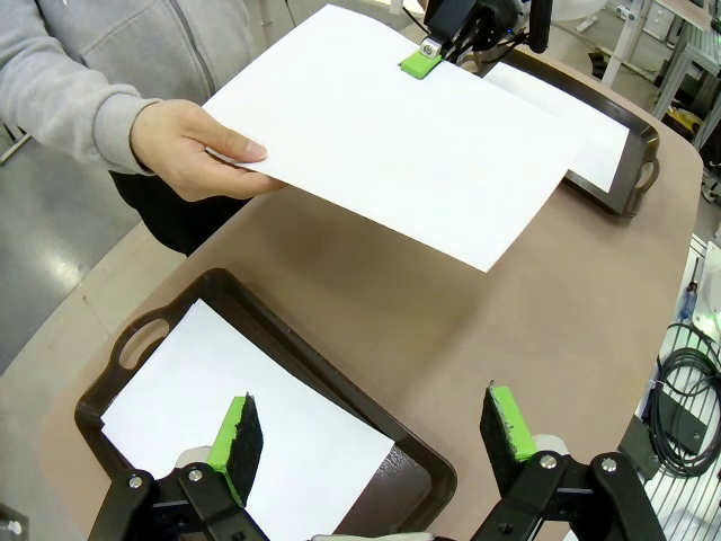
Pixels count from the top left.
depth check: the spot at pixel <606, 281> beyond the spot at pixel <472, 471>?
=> Yes.
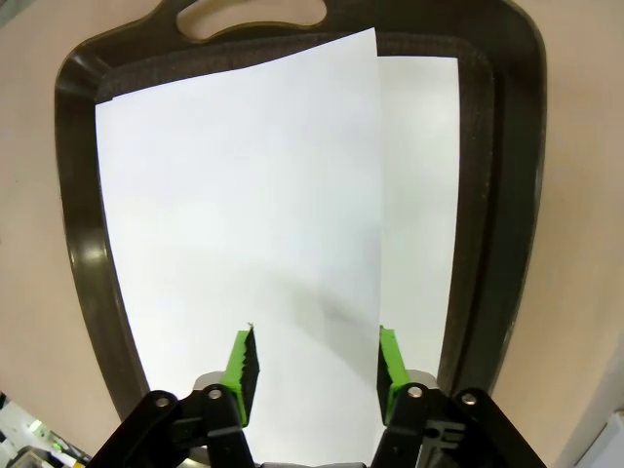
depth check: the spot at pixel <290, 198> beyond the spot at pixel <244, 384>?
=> Yes.
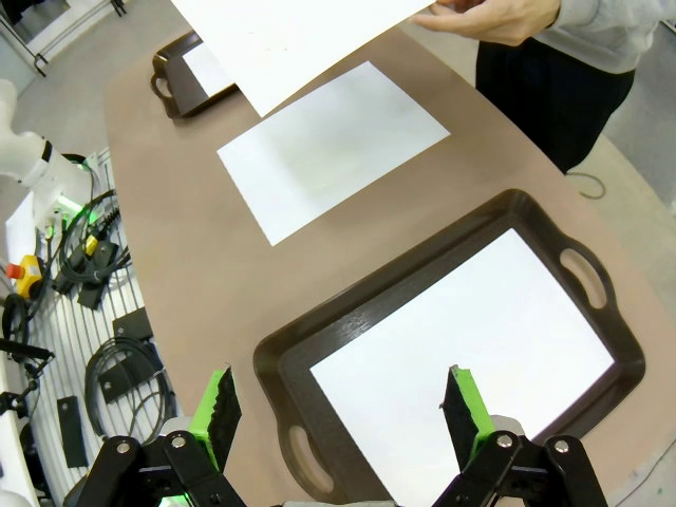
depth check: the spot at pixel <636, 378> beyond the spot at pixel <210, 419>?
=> Yes.
